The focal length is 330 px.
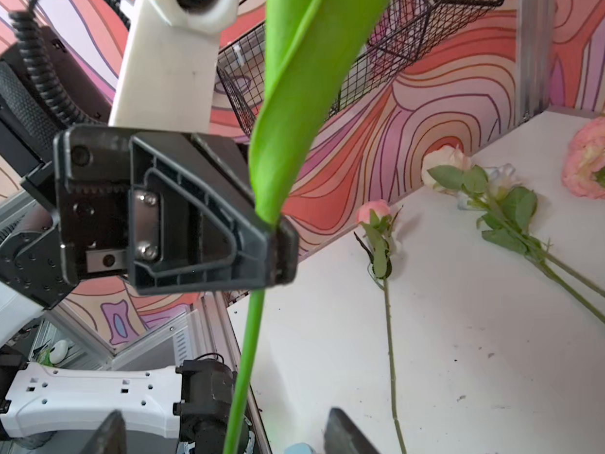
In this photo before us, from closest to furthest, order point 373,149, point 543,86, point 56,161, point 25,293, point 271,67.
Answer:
point 271,67 < point 56,161 < point 25,293 < point 373,149 < point 543,86

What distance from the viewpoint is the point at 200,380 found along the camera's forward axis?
14.56 inches

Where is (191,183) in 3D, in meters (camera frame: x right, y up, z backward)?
(-0.039, 0.015, -0.111)

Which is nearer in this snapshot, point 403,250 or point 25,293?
point 25,293

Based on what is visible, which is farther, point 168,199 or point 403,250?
point 403,250

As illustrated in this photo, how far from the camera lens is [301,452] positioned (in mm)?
366

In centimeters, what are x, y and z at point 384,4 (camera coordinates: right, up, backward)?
(1.6, 4.4, -7.8)

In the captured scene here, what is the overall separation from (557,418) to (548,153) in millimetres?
432

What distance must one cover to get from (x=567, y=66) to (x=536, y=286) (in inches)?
17.43

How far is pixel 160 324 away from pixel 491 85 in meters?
0.82

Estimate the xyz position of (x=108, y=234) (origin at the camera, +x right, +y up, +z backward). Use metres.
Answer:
(-0.090, -0.003, -0.136)

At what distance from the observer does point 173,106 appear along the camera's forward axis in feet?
0.47

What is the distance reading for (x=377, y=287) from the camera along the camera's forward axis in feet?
1.90

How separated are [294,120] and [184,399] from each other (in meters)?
0.37

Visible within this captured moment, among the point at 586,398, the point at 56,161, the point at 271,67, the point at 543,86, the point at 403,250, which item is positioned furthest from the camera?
the point at 543,86

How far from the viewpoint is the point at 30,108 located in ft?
0.49

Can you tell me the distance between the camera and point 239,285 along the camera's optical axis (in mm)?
99

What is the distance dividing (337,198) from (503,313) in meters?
0.34

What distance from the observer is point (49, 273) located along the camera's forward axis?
20.4cm

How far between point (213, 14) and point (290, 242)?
102mm

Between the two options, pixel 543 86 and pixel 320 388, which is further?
pixel 543 86

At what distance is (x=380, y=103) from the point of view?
2.225ft

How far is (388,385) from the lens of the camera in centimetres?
46.0
